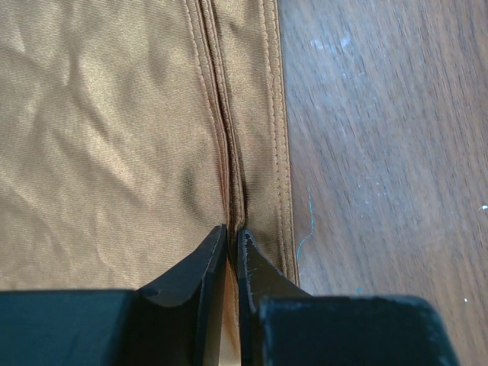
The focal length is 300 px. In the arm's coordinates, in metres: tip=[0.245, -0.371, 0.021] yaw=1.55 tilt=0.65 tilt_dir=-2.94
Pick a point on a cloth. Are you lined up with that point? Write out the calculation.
Cloth: at (145, 139)
Where the gripper would land, going straight down: (233, 232)
Error right in the picture ≈ -0.044 m
Error up in the picture ≈ 0.047 m
Picture right, in the arm's axes = (cos(yaw), sin(yaw)) = (cos(1.55), sin(1.55)) = (0.021, 1.000)
Picture up, in the arm's axes = (-sin(yaw), cos(yaw)) = (-1.000, 0.021)
Move = error right × picture right + error up × picture up = -0.044 × (0.021, 1.000) + 0.047 × (-1.000, 0.021) = (-0.048, -0.043) m
Target = tip + move = (0.245, -0.371) + (-0.048, -0.043) = (0.197, -0.414) m
Distance to move = √((-0.048)² + (-0.043)²) = 0.064 m
Lined up (within 0.02 m)? 0.064 ≥ 0.02, so no
